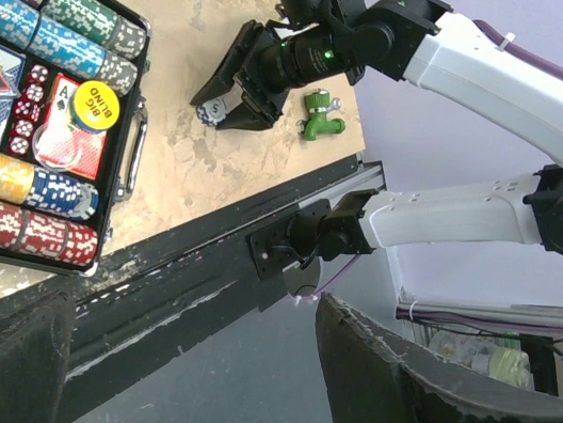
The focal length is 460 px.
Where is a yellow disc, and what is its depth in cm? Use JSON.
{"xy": [95, 100], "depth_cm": 46.9}
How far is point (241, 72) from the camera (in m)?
0.534
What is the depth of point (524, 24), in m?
0.662
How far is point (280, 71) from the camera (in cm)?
52.4
